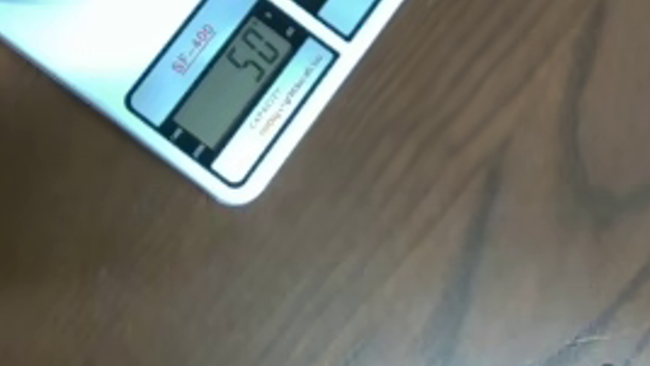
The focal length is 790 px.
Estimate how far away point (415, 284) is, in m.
0.30
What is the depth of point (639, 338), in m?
0.30
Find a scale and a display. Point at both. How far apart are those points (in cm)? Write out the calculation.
Scale: pixel (200, 8), depth ≈ 30.4 cm
Display: pixel (253, 56), depth ≈ 30.4 cm
Gap across the image ≈ 2.8 cm
Depth gap = 30.4 − 30.4 = 0.0 cm
Total distance = √(gap across the image² + depth gap²) = √(2.8² + 0.0²) = 2.8 cm
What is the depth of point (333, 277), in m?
0.30
